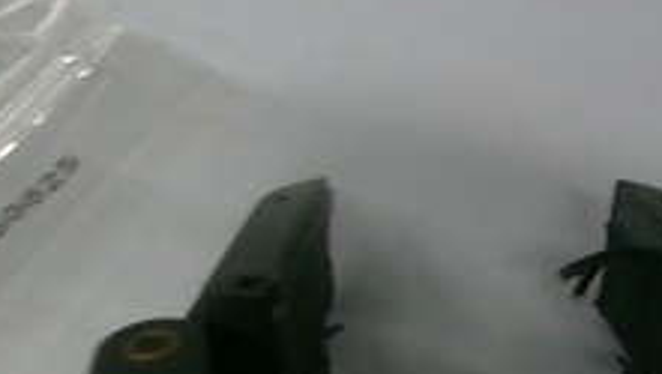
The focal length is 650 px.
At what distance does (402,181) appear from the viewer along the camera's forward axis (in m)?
0.14

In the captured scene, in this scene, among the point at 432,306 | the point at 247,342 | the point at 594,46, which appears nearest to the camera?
the point at 247,342

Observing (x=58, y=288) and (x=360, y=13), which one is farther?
(x=360, y=13)

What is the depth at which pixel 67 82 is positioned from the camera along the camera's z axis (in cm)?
16.1

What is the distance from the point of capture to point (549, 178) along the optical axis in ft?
0.46

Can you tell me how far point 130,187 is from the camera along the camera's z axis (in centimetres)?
15.0

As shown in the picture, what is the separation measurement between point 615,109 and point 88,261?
12.2cm

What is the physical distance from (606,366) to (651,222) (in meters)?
0.04

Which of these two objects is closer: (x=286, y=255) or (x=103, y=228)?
(x=286, y=255)

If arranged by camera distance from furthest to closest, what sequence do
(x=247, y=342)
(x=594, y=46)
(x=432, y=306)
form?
(x=594, y=46) → (x=432, y=306) → (x=247, y=342)

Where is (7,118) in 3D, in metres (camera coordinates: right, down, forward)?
(-0.073, -0.016, 0.157)

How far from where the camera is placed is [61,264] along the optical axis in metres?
0.14

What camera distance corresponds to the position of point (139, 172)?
5.96 inches

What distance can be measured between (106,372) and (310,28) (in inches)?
4.47

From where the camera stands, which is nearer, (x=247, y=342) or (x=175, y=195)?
(x=247, y=342)

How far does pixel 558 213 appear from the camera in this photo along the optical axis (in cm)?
13.6

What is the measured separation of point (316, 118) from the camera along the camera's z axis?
152mm

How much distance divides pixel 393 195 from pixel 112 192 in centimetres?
6.2

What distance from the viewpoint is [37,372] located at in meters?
0.14

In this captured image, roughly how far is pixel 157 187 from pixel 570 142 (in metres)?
0.09

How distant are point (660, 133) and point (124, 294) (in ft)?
0.40

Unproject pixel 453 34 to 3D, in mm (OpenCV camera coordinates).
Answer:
(31, -38, 159)

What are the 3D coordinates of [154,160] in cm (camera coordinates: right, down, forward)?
(-3.9, -0.6, 15.2)
